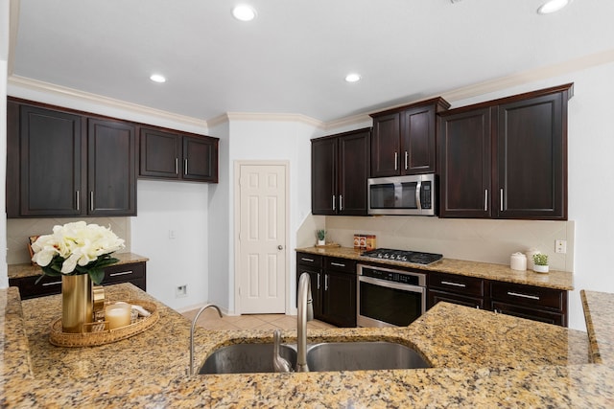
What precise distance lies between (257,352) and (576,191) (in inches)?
117

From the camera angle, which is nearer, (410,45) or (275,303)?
(410,45)

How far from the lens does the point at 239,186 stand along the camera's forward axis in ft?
13.0

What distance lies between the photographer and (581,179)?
8.43 ft

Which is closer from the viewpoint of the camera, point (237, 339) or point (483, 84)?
point (237, 339)

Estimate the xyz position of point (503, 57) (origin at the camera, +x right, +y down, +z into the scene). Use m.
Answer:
(1.61, -1.20, 2.46)

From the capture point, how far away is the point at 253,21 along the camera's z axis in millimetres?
2008

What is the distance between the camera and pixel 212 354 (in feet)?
3.76

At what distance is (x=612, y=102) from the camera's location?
2453mm

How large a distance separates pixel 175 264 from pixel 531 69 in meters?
4.50

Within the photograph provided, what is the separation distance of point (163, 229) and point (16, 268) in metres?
1.46

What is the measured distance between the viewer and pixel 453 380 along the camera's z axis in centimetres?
62

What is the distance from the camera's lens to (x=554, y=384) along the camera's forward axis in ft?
1.93

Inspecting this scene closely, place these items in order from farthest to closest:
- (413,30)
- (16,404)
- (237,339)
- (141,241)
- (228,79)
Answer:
(141,241) > (228,79) > (413,30) > (237,339) > (16,404)

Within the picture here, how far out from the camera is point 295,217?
4.05m

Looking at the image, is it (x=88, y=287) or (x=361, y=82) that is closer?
(x=88, y=287)

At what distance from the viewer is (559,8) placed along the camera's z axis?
6.07 feet

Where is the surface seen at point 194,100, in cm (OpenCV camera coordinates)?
(-129, -120, 345)

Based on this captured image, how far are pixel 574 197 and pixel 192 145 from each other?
4.09m

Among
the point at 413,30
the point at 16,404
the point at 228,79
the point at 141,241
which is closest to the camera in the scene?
the point at 16,404

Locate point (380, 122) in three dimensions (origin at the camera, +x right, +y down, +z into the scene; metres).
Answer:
(0.84, -0.95, 3.46)

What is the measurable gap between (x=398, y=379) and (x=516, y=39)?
102 inches

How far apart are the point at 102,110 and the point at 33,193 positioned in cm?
119
